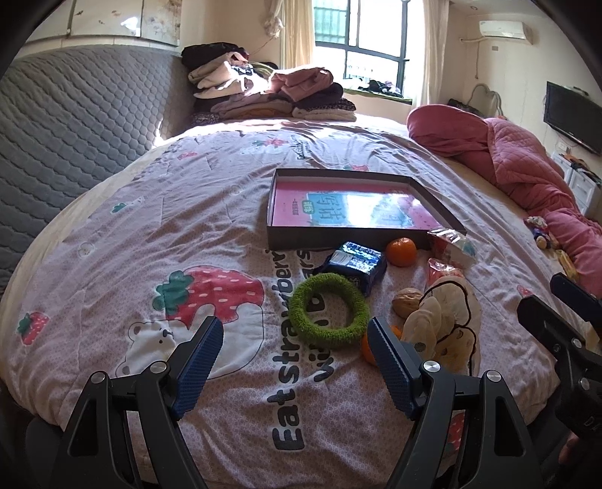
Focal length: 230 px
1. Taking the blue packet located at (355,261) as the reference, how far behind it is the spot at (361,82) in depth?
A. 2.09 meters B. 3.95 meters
A
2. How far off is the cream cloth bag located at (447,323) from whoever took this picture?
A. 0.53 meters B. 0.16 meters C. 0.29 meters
B
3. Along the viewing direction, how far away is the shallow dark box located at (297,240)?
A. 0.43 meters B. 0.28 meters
B
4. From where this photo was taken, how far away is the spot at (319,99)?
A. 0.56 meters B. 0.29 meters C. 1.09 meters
C
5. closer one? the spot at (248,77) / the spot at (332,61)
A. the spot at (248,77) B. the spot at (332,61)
A
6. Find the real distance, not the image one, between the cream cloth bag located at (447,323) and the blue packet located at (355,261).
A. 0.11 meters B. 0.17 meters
A
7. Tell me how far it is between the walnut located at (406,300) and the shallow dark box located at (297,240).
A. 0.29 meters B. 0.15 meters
B
